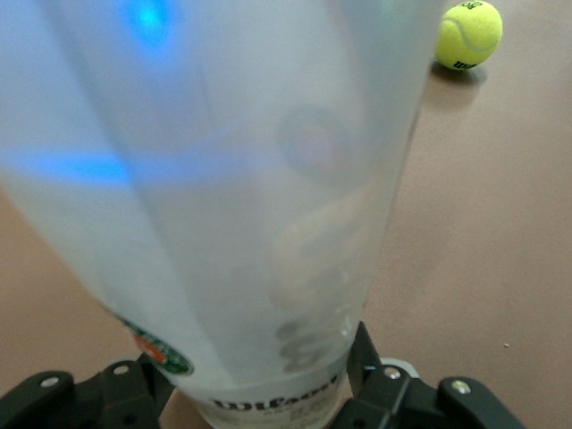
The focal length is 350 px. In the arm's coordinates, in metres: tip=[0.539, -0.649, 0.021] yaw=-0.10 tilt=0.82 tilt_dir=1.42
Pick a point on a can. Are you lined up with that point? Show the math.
Can: at (241, 205)
Where the gripper would land if lowered vertically: (267, 366)
Offset right in the picture ~ -0.002 m
Offset up in the picture ~ -0.023 m (measured in the arm's xy plane; from this camera angle, the point appears above the landing spot)
Picture right, in the arm's axes = (cos(yaw), sin(yaw)) = (cos(-0.10), sin(-0.10)) = (0.995, -0.100)
Picture up, in the arm's axes = (-sin(yaw), cos(yaw)) = (0.100, 0.995)
Move = offset right * picture right + offset up * picture up = -0.002 * (0.995, -0.100) + (-0.023) * (0.100, 0.995) = (-0.004, -0.023) m
Target = tip + move = (0.539, -0.649) + (-0.004, -0.023) = (0.535, -0.672) m
Distance to move = sqrt((-0.004)**2 + (-0.023)**2) = 0.023 m
Lined up (within 0.02 m)? 0.023 >= 0.02, so no
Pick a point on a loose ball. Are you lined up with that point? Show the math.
Loose ball: at (469, 34)
Where the gripper would land if lowered vertically: (267, 366)
Offset right in the picture ~ 0.199 m
Offset up in the picture ~ 0.309 m
Picture right, in the arm's axes = (cos(yaw), sin(yaw)) = (cos(-0.10), sin(-0.10)) = (0.995, -0.100)
Picture up, in the arm's axes = (-sin(yaw), cos(yaw)) = (0.100, 0.995)
Move = offset right * picture right + offset up * picture up = 0.199 * (0.995, -0.100) + 0.309 * (0.100, 0.995) = (0.229, 0.288) m
Target = tip + move = (0.539, -0.649) + (0.229, 0.288) = (0.768, -0.361) m
Distance to move = sqrt(0.229**2 + 0.288**2) = 0.368 m
Lined up (within 0.02 m)? 0.368 >= 0.02, so no
